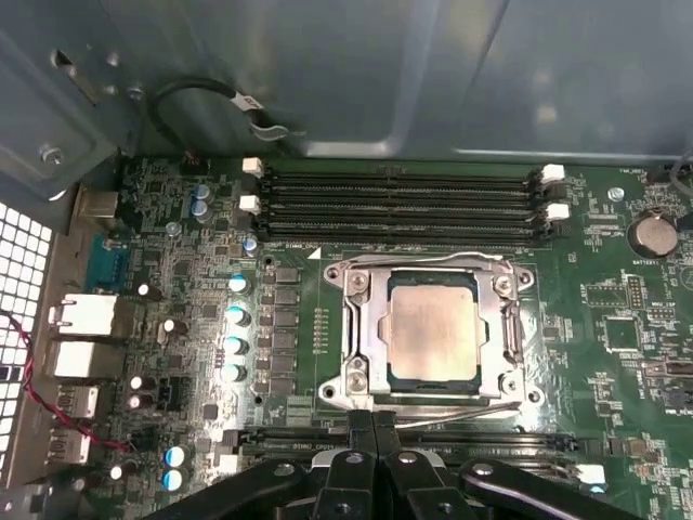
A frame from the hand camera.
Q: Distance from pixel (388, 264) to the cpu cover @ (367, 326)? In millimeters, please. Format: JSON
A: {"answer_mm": 32}
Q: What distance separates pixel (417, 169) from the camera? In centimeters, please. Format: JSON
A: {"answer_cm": 22.5}
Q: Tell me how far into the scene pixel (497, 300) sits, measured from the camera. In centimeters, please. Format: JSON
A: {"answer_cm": 20.1}
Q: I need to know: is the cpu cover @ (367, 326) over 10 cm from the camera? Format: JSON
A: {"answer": true}
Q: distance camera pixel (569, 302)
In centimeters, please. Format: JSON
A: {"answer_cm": 20.8}
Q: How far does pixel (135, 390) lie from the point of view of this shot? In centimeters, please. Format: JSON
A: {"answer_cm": 19.5}
